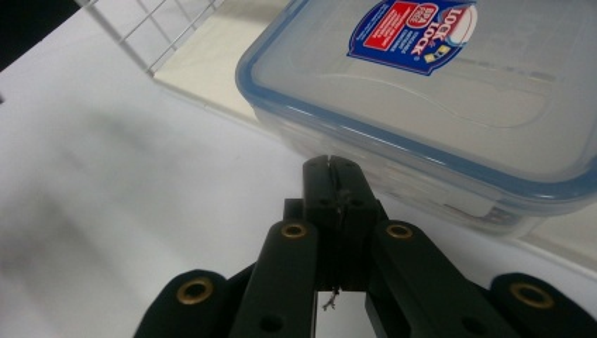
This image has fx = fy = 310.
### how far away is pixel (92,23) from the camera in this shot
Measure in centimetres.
Somewhere near 34.1 cm.

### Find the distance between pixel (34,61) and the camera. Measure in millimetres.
About 331 mm.

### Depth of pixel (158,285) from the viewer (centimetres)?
Somewhere near 15.7 cm.

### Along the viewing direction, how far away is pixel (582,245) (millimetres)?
105 mm from the camera.

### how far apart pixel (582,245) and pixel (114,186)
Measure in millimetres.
Around 240 mm, point to point.

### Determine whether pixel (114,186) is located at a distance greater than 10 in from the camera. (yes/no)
No

